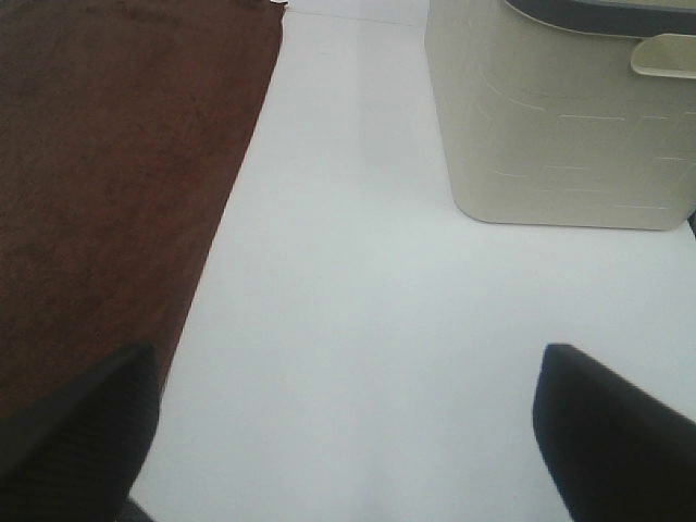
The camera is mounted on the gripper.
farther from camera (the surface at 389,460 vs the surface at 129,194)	the surface at 129,194
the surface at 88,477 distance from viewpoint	9.0 cm
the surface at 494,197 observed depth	44.6 cm
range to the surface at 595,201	44.7 cm
